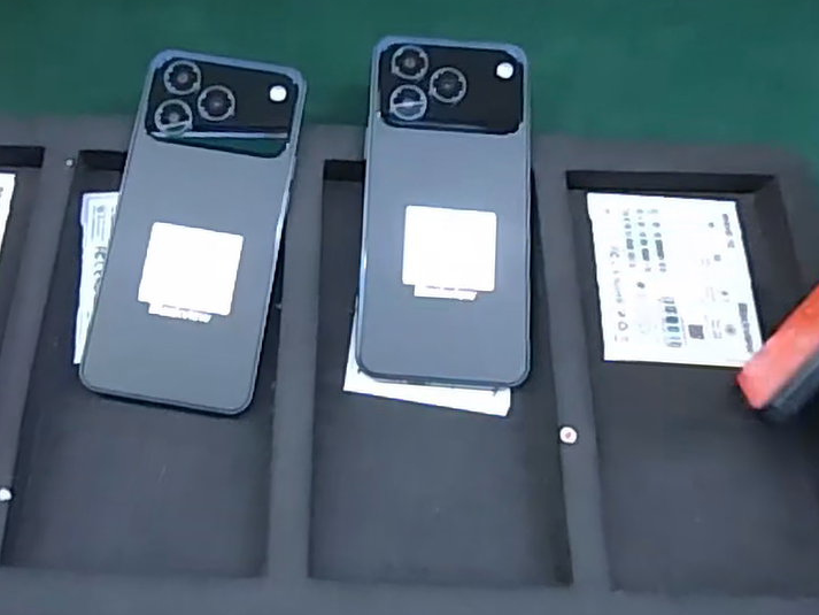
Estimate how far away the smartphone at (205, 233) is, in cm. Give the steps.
Opposite edges: (230, 58), (164, 407)
Physical size parallel to the image plane ≈ 16.1 cm
Size in pixels = √((230 - 164)² + (407 - 58)²) = 355 px
Focal length ≈ 770 px
Depth = focal length · physical size / size in pixels = 770 · 16.1 / 355 = 34.9 cm
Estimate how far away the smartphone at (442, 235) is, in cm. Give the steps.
Opposite edges: (458, 41), (437, 387)
Physical size parallel to the image plane ≈ 15.9 cm
Size in pixels = √((458 - 437)² + (387 - 41)²) = 347 px
Depth = focal length · physical size / size in pixels = 770 · 15.9 / 347 = 35.3 cm
